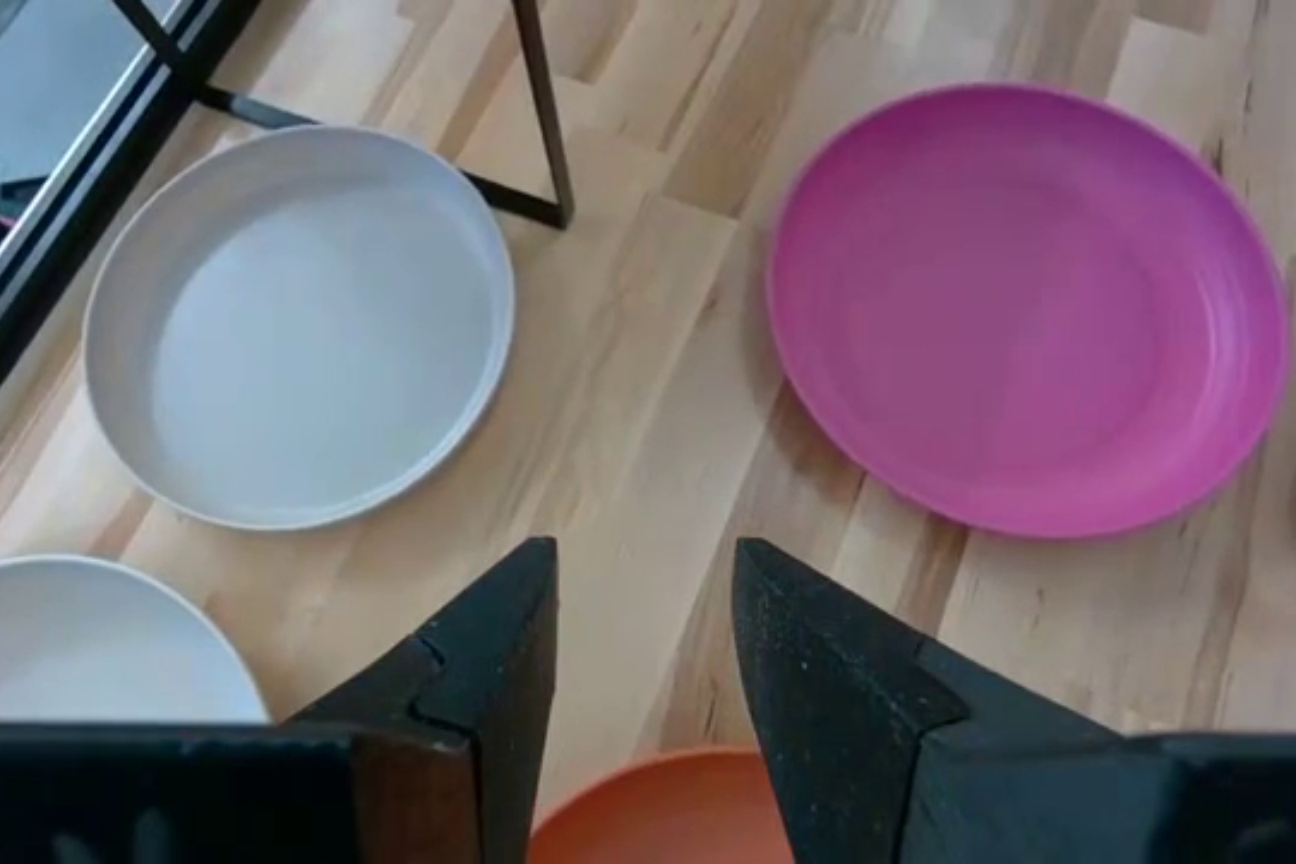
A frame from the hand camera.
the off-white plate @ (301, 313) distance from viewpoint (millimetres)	349
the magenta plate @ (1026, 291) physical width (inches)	8
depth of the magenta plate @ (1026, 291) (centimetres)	33
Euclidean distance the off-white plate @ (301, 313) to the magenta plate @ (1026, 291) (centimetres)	32
